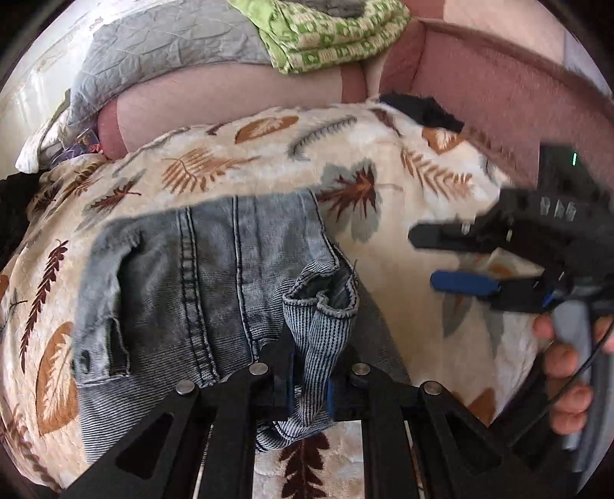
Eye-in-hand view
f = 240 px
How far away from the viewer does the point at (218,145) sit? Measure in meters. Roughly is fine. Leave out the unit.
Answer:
0.36
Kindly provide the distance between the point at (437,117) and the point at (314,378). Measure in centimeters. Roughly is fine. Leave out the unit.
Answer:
61
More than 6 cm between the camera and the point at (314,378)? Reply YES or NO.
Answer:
YES.
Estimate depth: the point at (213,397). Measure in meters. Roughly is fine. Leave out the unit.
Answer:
0.07
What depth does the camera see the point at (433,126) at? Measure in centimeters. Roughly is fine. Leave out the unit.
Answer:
43
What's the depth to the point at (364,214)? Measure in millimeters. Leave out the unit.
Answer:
247
